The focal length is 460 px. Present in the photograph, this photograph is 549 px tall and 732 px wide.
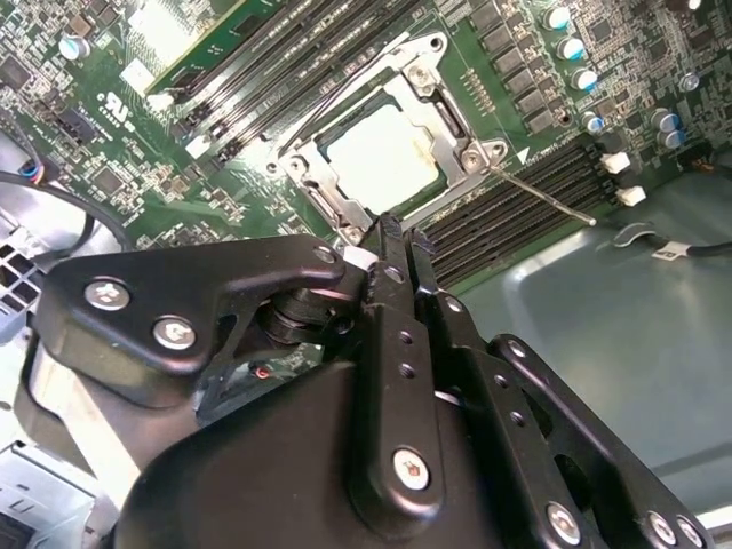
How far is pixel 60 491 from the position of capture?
0.238 meters

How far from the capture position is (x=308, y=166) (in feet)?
0.712

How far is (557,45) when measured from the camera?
0.189m

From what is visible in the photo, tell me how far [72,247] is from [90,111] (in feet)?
0.282

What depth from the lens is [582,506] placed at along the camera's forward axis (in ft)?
0.291

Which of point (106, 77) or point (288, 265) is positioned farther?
point (106, 77)

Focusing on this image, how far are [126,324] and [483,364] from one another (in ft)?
0.222

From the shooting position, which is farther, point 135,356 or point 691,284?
point 691,284

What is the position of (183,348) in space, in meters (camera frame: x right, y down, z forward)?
(-0.027, 0.011, 0.067)

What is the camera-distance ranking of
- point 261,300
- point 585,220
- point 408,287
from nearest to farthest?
1. point 261,300
2. point 408,287
3. point 585,220

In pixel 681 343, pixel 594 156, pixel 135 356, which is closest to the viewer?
pixel 135 356

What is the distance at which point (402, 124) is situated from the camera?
20.3cm

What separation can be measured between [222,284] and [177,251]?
11 millimetres

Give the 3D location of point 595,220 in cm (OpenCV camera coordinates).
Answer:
(11.8, -2.7, 23.0)

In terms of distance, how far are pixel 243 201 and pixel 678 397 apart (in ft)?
0.665

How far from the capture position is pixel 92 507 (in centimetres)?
24.5

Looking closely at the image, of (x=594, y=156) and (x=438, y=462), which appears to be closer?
(x=438, y=462)

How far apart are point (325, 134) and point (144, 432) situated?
0.561 ft

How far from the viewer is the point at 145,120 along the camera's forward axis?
8.38 inches

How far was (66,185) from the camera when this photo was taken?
23.2 cm

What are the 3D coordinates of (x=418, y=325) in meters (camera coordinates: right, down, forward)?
(0.012, 0.012, 0.100)

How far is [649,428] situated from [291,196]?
0.588 ft

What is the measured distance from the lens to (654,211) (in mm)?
215
